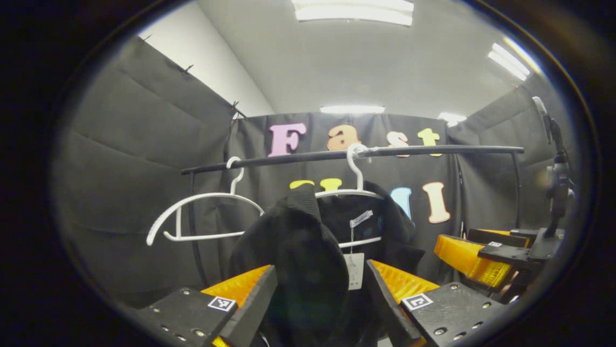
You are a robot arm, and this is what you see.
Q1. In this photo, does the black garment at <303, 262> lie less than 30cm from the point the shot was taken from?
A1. yep

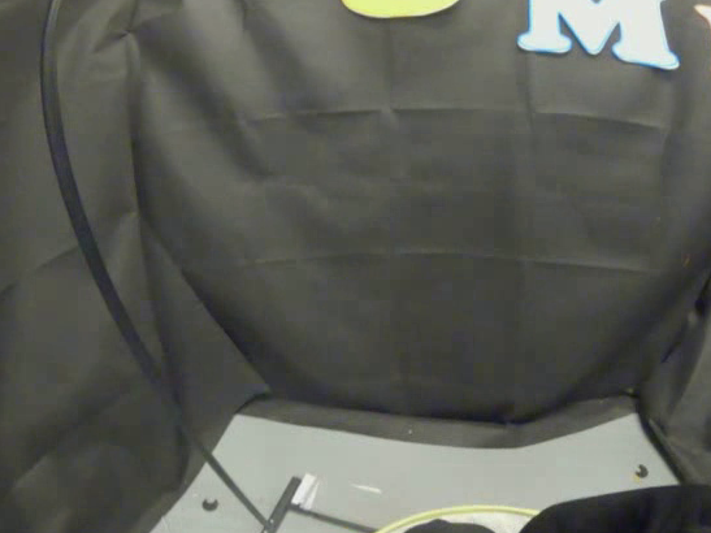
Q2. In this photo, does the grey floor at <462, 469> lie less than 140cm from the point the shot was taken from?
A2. yep

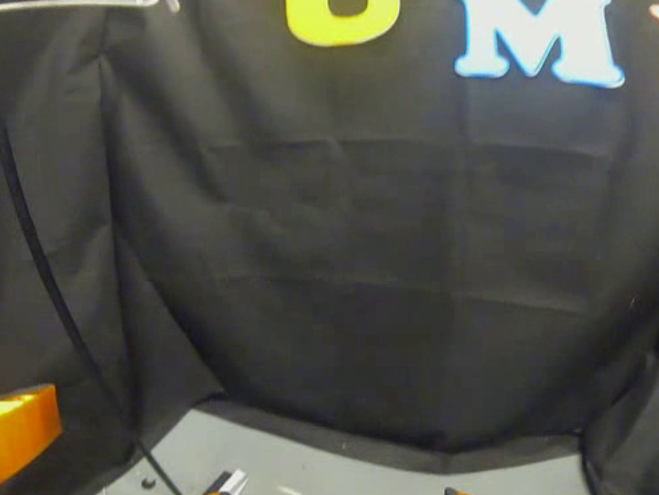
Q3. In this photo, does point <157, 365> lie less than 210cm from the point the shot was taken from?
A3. yep

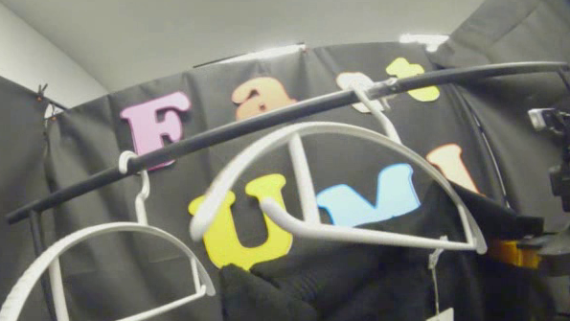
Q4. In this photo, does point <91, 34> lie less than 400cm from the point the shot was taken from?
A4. yep

